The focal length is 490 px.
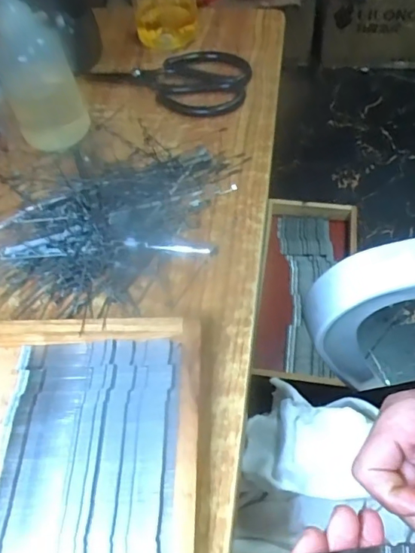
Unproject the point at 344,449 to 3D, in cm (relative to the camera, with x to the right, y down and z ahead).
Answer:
(10.9, 13.7, 38.0)

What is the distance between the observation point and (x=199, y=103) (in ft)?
1.627

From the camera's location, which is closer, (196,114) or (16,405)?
(16,405)

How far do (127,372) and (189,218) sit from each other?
0.483 feet

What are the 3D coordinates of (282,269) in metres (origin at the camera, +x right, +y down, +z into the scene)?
(0.165, -0.015, 1.069)

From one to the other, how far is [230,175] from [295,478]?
10.16 inches

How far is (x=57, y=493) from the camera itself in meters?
0.272

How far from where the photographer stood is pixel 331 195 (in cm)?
146.3

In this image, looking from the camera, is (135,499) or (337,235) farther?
(337,235)

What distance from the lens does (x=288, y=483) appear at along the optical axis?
0.372m

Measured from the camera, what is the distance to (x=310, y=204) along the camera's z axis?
1.136 m

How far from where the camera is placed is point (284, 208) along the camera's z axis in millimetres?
1140

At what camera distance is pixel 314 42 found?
1.826 meters

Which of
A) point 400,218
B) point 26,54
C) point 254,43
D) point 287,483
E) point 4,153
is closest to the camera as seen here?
point 287,483

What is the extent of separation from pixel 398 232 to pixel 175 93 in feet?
3.324

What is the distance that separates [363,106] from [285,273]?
3.150ft

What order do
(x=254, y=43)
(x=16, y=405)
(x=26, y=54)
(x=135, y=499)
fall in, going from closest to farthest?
(x=135, y=499), (x=16, y=405), (x=26, y=54), (x=254, y=43)

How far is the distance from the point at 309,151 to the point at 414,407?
1.409 m

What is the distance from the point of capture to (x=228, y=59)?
53.9cm

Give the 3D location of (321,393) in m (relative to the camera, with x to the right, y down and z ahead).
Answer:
(0.201, 0.206, 0.842)

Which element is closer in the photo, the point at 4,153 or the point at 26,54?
the point at 26,54

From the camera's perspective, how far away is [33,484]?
0.277 meters

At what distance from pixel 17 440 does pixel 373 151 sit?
150.8cm
